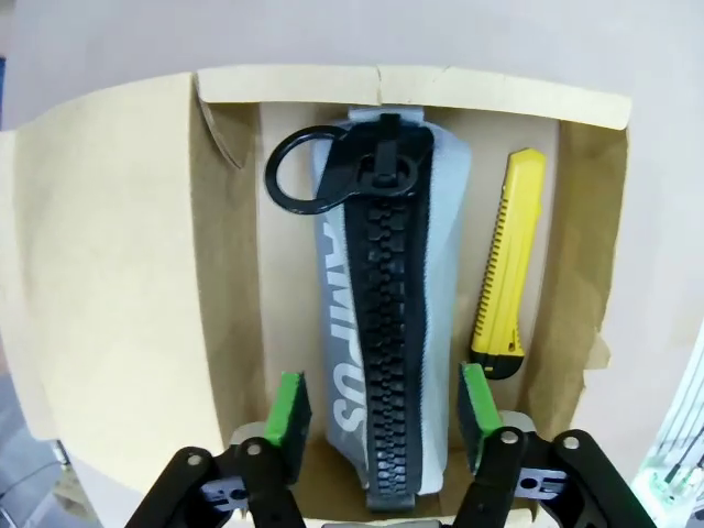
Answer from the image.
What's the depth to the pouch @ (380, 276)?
5.8 in
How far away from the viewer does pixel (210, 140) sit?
6.3 in
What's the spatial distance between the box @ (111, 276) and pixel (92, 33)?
7.3 in
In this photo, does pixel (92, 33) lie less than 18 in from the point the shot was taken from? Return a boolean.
true
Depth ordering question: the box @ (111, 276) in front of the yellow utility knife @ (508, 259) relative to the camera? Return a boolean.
true
